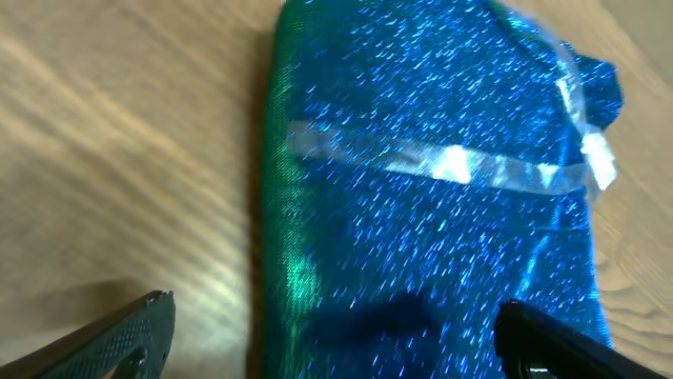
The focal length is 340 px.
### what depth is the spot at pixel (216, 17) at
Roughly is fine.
~16 centimeters.

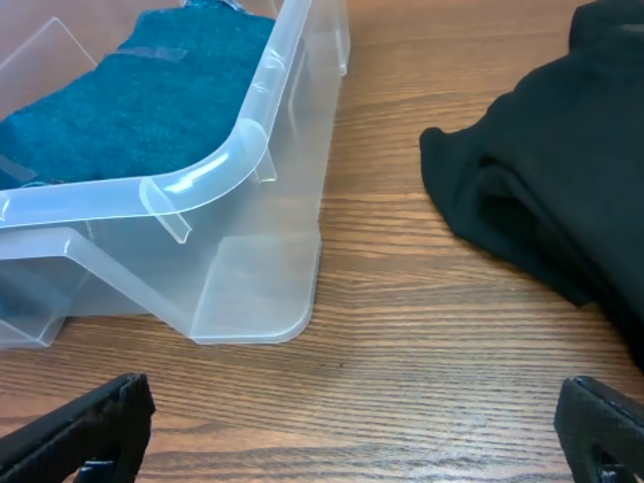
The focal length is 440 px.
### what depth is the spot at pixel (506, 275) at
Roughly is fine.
~24 centimeters.

